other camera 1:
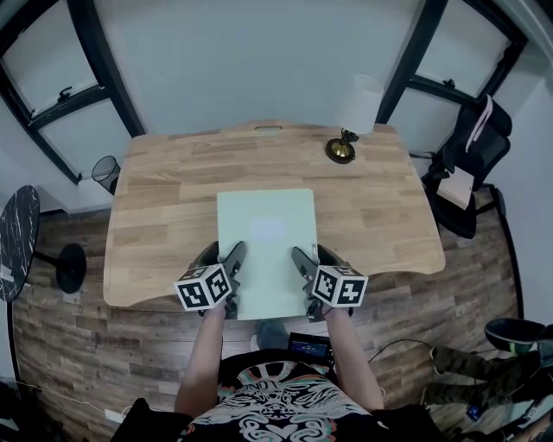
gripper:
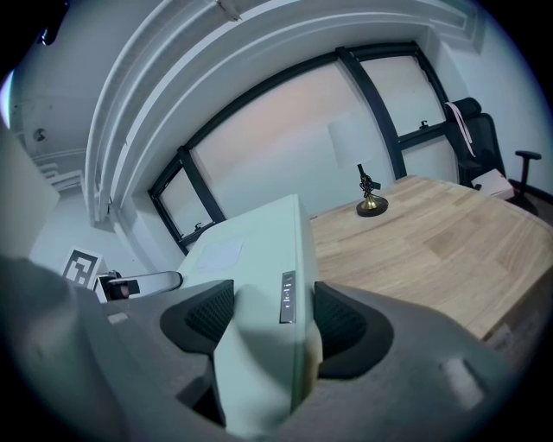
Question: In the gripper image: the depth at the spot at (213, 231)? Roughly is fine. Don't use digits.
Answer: One hundred ninety-two millimetres.

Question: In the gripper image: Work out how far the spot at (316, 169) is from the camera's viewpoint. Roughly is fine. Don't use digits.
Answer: Nine hundred twelve millimetres.

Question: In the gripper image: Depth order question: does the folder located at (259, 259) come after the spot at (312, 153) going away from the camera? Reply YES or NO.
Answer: NO.

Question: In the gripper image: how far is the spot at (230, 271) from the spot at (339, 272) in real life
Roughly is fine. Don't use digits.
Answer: Two hundred eighty-three millimetres.

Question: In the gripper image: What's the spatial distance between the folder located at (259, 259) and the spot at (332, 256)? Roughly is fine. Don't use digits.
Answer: Three hundred fifteen millimetres.

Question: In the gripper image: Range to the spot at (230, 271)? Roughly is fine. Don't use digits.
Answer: One hundred seventeen millimetres.

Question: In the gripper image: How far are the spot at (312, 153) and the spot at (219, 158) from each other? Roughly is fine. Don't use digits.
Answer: Seven hundred ninety-one millimetres.

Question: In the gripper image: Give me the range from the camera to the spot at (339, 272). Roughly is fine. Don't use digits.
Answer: Two hundred ninety-six millimetres.

